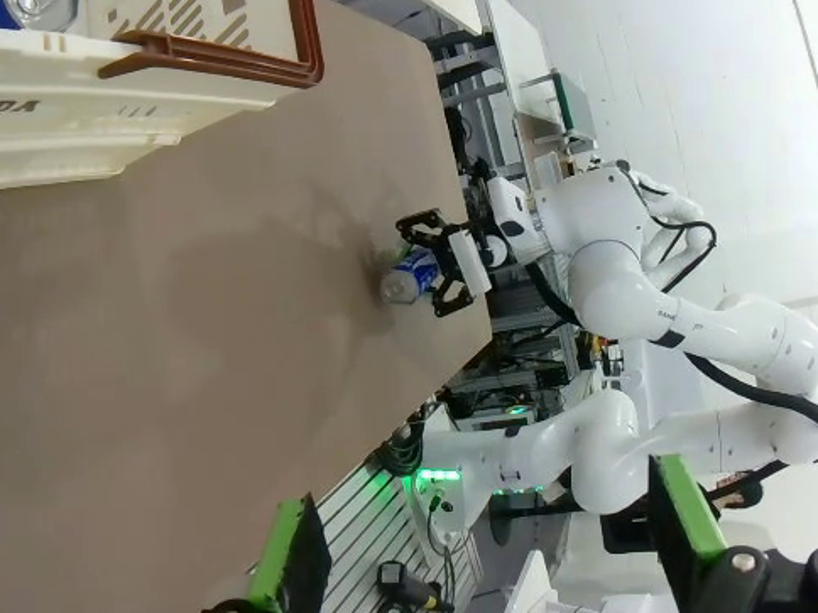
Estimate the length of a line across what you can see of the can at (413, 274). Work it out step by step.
Real size ≈ 8.7 cm
Endpoints: (388, 301), (433, 255)
Size in pixels = √((433 - 388)² + (301 - 255)²) = 64 px
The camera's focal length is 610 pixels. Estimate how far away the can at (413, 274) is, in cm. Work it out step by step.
Distance = focal length · real size / size in pixels = 610 · 8.7 / 64 = 82.9 cm
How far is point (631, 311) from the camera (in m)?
0.755
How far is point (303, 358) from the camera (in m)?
0.624
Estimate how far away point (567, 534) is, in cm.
432.8
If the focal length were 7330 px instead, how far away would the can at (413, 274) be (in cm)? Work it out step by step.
Distance = focal length · real size / size in pixels = 7330 · 8.7 / 64 = 996.4 cm
